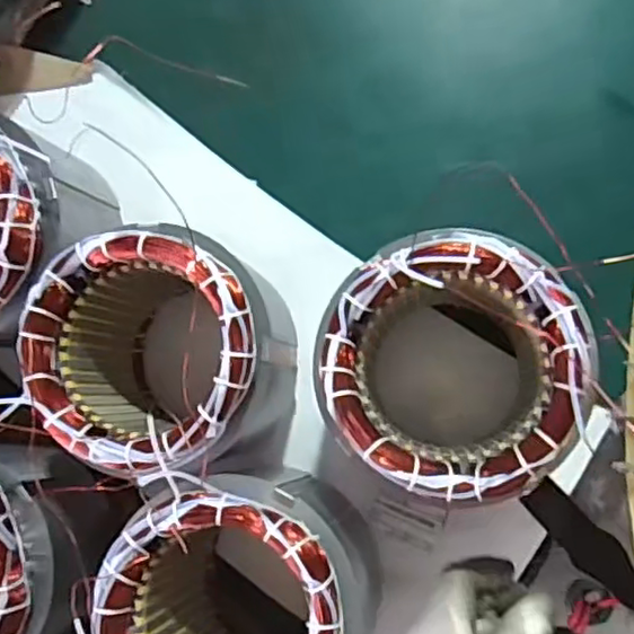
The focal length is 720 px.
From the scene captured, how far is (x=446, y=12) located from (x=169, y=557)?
46.7 centimetres

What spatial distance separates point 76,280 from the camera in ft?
1.441

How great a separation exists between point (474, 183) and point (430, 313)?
11.3cm

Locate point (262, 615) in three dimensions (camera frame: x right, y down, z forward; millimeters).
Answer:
(-43, 230, 543)

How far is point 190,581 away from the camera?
0.518 m

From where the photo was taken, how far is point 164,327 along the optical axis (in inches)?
22.49

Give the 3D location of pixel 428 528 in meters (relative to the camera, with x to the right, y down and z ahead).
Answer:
(0.081, 0.157, 0.525)

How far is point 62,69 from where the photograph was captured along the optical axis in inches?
23.88

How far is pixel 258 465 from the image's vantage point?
55.0cm

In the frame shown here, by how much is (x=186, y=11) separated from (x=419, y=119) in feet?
0.676

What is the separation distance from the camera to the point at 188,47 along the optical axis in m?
0.579

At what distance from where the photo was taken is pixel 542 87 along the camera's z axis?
1.830 ft

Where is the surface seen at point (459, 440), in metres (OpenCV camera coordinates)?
(0.103, 0.091, 0.524)

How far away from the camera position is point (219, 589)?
0.540 m

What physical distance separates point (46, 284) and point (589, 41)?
1.416 ft

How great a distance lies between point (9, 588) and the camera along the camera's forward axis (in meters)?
0.419
